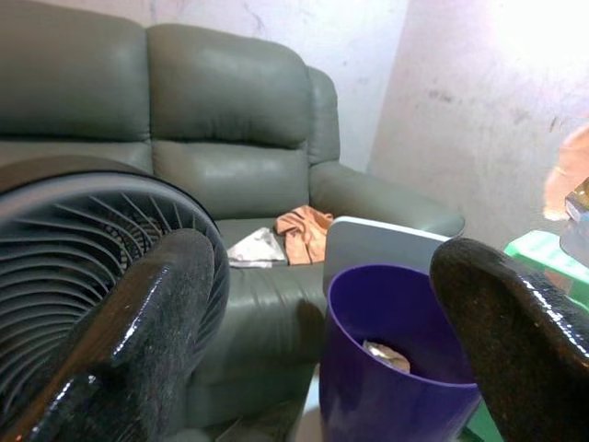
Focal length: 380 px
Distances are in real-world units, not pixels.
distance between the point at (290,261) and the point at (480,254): 91.1 centimeters.
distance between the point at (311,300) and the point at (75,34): 90.3 centimeters.
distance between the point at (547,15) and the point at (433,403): 125.6 centimeters.
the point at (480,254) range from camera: 8.5 centimeters.
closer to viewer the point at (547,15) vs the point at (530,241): The point at (530,241).
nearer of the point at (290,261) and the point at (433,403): The point at (433,403).
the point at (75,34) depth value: 95.4 centimeters.
